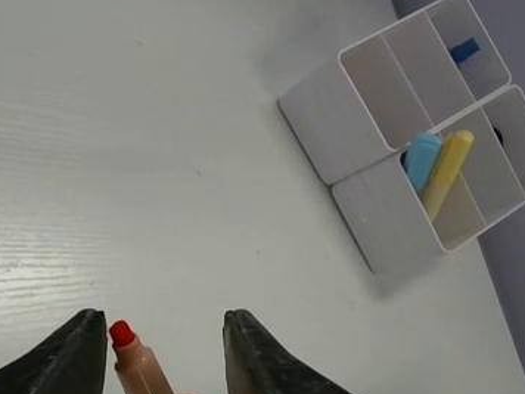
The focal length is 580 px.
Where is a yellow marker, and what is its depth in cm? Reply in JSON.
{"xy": [457, 145], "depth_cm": 44.4}
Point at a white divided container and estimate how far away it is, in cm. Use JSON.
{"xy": [395, 84], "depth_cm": 48.3}
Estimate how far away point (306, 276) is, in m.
0.458
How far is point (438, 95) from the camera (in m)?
0.511
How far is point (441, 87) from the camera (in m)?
0.508
